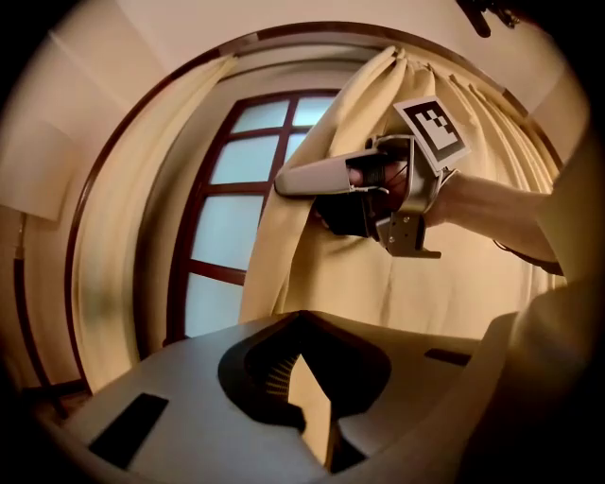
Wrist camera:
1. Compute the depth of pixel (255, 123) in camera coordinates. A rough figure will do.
I'd say 0.48 m.
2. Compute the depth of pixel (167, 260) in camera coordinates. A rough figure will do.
I'd say 0.39 m.
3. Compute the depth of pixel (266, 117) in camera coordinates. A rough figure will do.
I'd say 0.48 m.
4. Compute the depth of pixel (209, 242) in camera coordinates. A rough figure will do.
I'd say 0.39 m.
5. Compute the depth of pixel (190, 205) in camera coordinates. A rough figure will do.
I'd say 0.43 m.
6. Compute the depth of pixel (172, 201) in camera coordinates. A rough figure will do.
I'd say 0.43 m.
